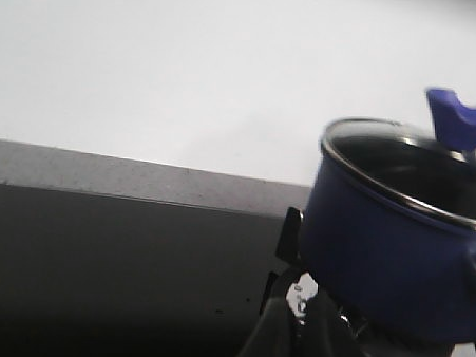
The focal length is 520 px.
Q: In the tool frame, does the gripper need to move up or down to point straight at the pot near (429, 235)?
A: The gripper should go down.
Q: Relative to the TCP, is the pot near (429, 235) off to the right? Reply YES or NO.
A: YES
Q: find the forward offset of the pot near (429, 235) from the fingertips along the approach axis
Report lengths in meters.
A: Something like 0.153 meters.
